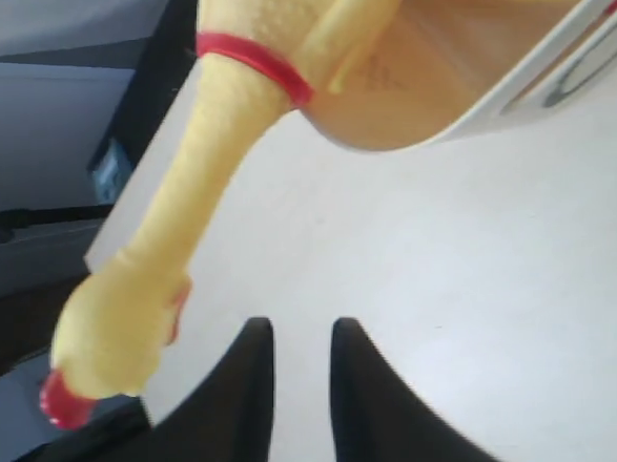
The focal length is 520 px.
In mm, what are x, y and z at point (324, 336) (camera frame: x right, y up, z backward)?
(13, -89, -438)

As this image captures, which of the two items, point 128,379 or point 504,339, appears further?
point 504,339

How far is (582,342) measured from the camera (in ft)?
1.001

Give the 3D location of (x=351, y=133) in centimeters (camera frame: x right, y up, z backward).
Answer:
(1.8, 4.0, -21.4)

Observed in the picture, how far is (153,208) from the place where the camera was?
0.197 meters

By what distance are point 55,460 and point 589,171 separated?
1.272 meters

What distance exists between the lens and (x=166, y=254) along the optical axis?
0.200 meters

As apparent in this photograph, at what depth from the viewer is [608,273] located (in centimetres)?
29.1

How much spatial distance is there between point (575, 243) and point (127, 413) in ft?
4.042

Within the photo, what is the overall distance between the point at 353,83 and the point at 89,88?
0.931 m

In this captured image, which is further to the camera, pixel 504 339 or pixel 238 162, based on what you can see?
pixel 504 339

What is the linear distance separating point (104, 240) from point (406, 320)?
45.3 cm

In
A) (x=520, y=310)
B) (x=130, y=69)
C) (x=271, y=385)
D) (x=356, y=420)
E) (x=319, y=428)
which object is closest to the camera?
(x=356, y=420)

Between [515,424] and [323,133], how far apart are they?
0.241 metres

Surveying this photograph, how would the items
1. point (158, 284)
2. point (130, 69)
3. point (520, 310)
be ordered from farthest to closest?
point (130, 69) → point (520, 310) → point (158, 284)

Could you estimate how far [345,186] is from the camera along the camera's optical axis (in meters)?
0.401

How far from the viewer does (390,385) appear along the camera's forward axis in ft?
0.288

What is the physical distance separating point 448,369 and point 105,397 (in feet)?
0.786

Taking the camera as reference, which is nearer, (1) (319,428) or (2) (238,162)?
(2) (238,162)

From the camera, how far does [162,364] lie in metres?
0.616

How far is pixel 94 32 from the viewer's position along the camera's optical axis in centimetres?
75.8

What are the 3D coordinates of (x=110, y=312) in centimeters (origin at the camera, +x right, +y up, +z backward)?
(-7.2, -3.0, -19.0)

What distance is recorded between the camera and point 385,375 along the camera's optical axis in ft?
0.298
